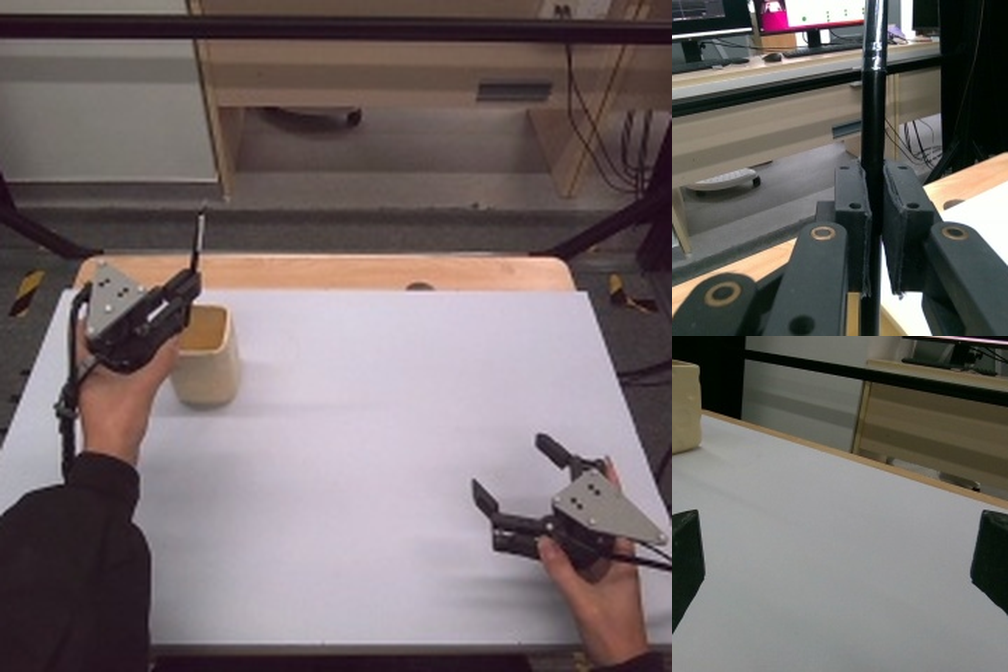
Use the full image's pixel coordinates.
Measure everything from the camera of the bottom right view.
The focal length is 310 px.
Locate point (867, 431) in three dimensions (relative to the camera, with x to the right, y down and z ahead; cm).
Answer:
(13.5, -36.6, 156.9)

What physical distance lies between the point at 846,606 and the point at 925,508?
0.642 feet

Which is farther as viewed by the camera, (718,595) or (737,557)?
(737,557)

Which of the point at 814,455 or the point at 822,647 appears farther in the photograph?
the point at 814,455

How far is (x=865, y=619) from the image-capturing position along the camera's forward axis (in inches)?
7.76

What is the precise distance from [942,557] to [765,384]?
1.688 m

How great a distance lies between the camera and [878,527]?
305mm

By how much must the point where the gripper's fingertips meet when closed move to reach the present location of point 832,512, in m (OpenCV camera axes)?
(-0.006, 0.003, 0.203)

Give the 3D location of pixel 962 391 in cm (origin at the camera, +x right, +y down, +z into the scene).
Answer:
(39.5, -36.6, 102.7)

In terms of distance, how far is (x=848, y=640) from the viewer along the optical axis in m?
0.181

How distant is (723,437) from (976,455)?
1.202 meters

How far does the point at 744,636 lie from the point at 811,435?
1597 mm

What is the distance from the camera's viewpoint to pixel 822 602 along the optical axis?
203mm

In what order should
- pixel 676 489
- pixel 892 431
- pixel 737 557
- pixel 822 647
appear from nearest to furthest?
pixel 822 647 → pixel 737 557 → pixel 676 489 → pixel 892 431

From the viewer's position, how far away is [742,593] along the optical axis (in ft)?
0.645

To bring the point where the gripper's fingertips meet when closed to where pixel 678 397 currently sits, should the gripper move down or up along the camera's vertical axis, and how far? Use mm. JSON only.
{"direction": "up", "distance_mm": 138}

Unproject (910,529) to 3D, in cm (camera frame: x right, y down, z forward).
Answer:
(7.0, 2.6, 31.2)

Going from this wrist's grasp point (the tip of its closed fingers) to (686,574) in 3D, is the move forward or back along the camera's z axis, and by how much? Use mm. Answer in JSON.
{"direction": "back", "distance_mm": 32}

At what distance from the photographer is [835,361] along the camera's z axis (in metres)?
1.464

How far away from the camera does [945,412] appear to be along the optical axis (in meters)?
1.371

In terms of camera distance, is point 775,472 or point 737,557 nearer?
point 737,557

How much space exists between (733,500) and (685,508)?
4.7cm

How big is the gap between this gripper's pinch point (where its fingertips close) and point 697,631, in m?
0.114

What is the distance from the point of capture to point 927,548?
0.943ft

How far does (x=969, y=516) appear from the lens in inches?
14.32

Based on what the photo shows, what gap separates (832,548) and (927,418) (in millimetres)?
1294

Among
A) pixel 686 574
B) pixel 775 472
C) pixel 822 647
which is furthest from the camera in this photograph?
pixel 775 472
